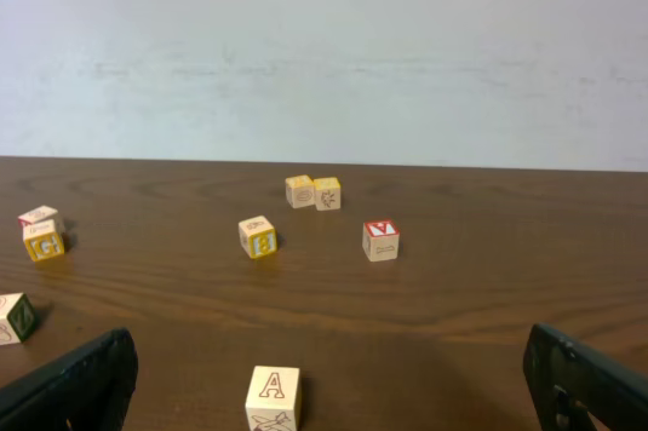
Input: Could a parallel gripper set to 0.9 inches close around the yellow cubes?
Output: No
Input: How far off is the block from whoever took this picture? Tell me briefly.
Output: Its depth is about 9.2 inches.
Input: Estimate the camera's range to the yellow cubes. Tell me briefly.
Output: 19.1 inches or so.
